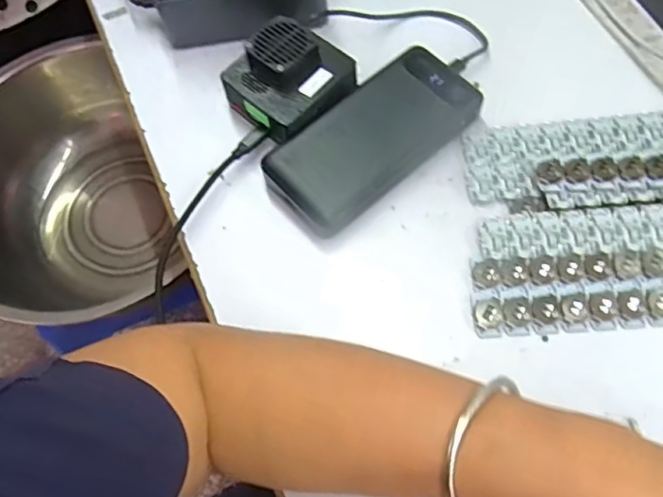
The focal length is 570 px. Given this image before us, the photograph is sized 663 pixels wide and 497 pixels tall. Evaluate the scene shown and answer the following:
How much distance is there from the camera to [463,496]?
0.221 meters

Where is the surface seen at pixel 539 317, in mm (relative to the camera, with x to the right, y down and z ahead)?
(132, 44, 359)

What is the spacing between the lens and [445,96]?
412mm

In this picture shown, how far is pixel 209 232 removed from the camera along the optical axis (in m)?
0.402

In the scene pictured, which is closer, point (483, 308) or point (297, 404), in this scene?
point (297, 404)

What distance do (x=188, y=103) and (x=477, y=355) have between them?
28.8 centimetres

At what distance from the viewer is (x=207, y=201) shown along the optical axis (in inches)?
16.16

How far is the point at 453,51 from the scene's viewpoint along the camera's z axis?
444 millimetres

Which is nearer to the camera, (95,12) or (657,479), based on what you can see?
(657,479)

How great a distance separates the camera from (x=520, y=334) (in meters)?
0.358

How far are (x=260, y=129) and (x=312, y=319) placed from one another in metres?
0.146

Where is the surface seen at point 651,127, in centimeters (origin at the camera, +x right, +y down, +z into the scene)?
(23.3, -8.8, 40.9)

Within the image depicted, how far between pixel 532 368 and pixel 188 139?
29.4cm

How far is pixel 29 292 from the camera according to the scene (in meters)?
0.740

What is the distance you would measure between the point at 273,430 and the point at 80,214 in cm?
64.9

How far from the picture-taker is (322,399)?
244mm

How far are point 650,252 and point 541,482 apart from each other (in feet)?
0.735

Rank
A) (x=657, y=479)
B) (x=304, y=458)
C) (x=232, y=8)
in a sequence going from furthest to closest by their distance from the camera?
(x=232, y=8) > (x=304, y=458) > (x=657, y=479)

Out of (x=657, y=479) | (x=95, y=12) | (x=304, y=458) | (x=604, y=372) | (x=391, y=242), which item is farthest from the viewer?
(x=95, y=12)

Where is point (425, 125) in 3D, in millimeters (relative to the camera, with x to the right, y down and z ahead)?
(68, -89, 412)

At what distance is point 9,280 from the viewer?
73.4 cm

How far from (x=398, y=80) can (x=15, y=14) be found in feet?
1.888

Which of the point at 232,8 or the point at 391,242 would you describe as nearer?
the point at 391,242
